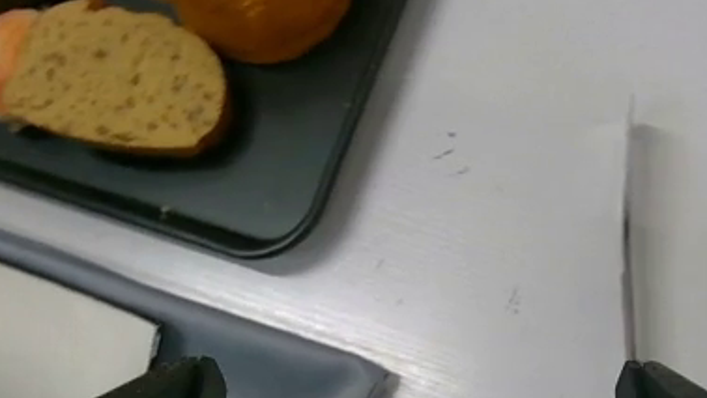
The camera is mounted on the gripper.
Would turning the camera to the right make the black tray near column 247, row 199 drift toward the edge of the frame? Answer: yes
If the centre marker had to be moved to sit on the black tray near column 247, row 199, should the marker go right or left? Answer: left
